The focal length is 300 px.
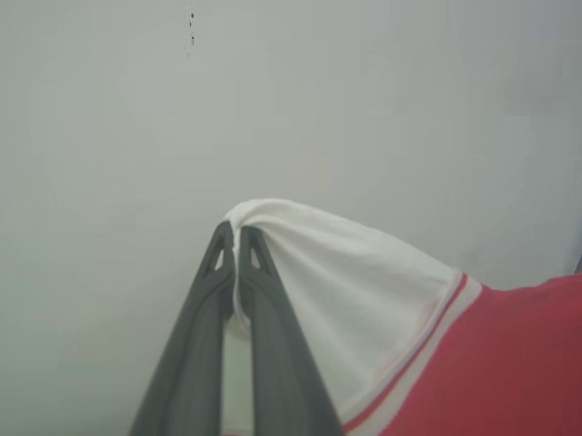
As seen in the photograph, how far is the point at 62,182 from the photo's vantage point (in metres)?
0.38

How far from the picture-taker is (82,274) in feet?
1.36

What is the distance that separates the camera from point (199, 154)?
44.2cm

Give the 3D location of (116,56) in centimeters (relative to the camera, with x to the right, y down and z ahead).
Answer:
(-23.5, -21.9, 36.1)

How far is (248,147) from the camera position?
1.539 feet

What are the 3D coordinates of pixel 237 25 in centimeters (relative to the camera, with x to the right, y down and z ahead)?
(-7.6, -27.9, 40.9)

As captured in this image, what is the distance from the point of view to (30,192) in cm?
36.4

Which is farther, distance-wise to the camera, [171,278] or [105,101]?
[171,278]

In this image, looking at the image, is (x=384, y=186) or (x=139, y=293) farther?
(x=384, y=186)

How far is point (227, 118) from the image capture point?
17.42 inches

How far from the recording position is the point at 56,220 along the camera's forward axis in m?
0.38

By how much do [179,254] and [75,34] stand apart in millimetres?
337

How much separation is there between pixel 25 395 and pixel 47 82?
0.50 metres

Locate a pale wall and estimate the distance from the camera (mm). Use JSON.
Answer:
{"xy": [45, 120], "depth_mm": 349}

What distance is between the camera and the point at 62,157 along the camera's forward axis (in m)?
0.37

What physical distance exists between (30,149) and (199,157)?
0.756 feet

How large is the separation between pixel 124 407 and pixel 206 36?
613 mm

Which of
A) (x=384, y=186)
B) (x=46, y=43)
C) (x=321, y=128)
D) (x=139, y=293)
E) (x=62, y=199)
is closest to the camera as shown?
(x=46, y=43)
